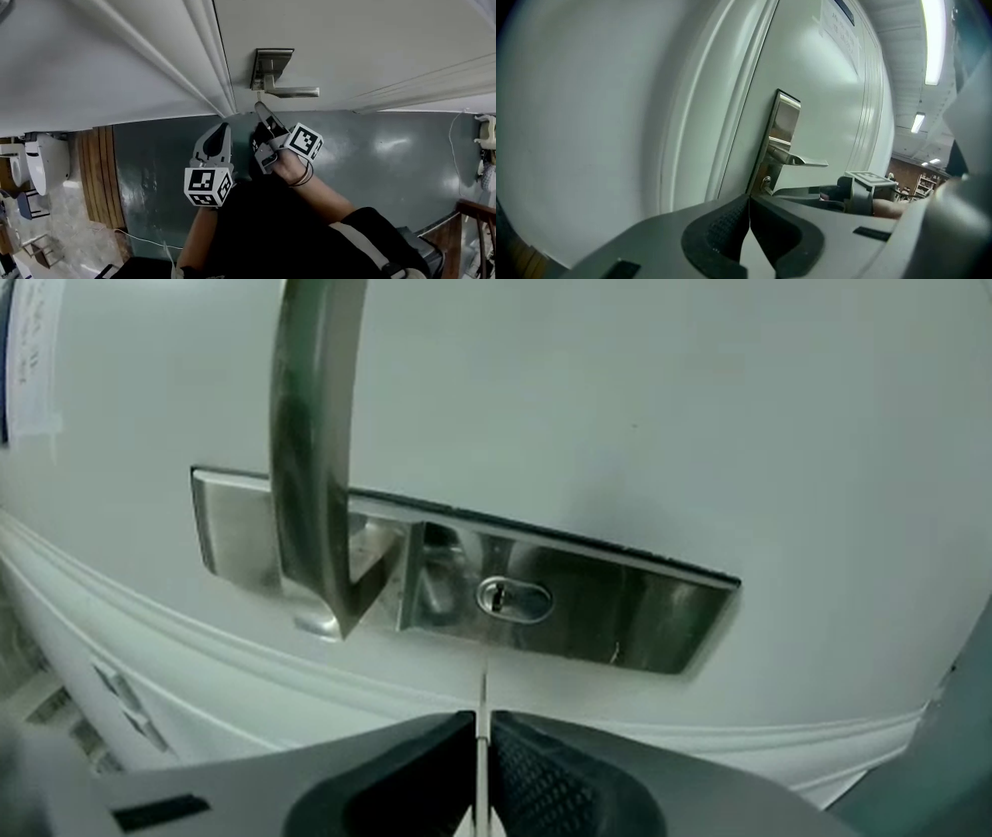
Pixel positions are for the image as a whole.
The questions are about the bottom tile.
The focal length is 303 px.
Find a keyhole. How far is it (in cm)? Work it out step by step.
Pixel: (511, 597)
Opposite edges: (476, 591), (550, 610)
Size in pixels = √((550 - 476)² + (610 - 591)²) = 76 px
True size ≈ 4.0 cm
Depth = focal length × true size / size in pixels = 303 × 4.0 / 76 = 15.9 cm
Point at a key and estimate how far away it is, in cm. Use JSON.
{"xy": [480, 683], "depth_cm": 19.4}
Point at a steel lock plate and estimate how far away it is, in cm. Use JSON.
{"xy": [631, 611], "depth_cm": 15.9}
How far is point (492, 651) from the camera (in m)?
0.18
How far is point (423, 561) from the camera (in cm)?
14.5
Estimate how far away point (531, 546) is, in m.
0.14
